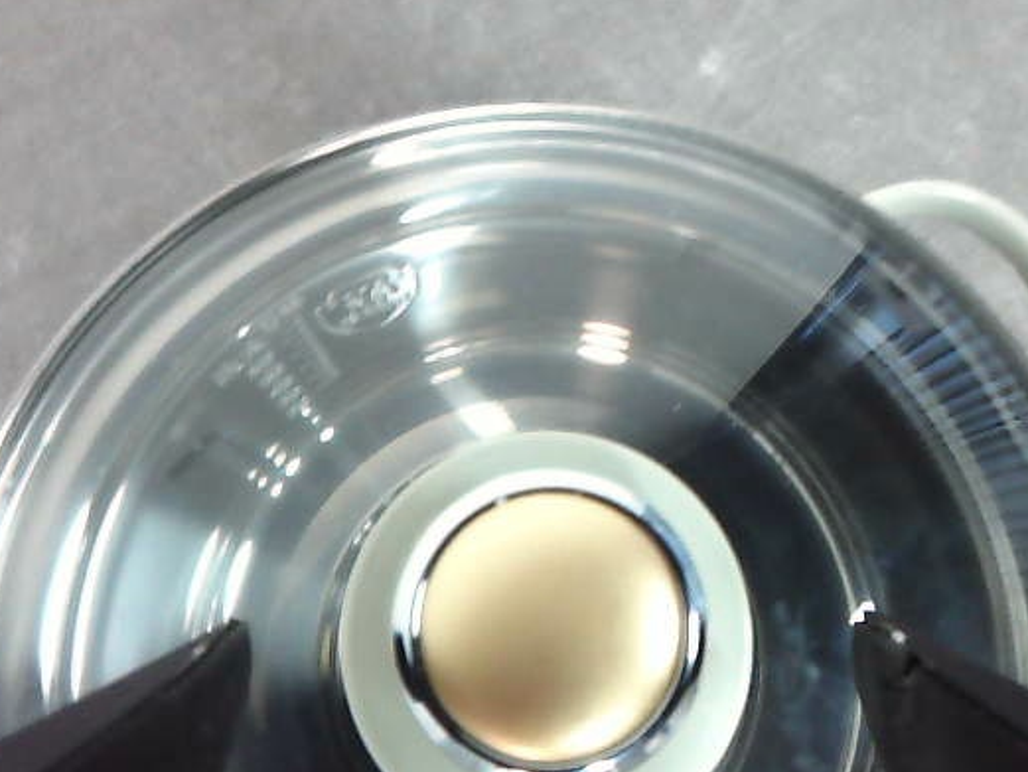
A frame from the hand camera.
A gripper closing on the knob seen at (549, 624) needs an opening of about 43 mm.
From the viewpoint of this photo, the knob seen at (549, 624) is 141 mm away.
